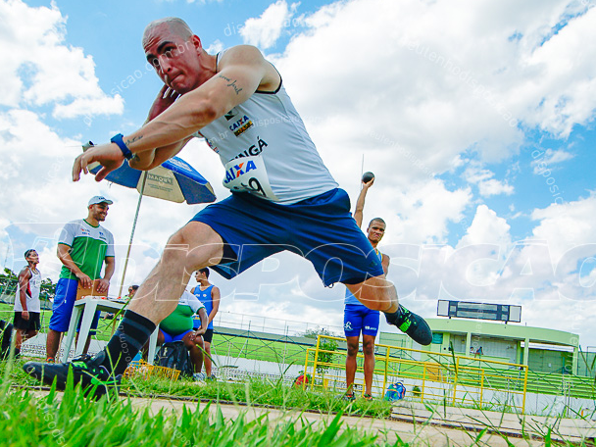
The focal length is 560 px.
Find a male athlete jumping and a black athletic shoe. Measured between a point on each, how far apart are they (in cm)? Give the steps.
Male athlete jumping: pixel (253, 205), depth ≈ 225.4 cm
Black athletic shoe: pixel (81, 375), depth ≈ 180.6 cm
Gap in the image plane ≈ 81.0 cm
Depth gap = 225.4 - 180.6 = 44.8 cm
Total distance = √(gap in the image plane² + depth gap²) = √(81.0² + 44.8²) = 92.6 cm
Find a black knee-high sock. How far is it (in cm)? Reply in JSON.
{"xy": [126, 342], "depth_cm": 190.4}
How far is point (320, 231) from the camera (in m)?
2.325
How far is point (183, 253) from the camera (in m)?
2.029
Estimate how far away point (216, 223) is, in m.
2.128
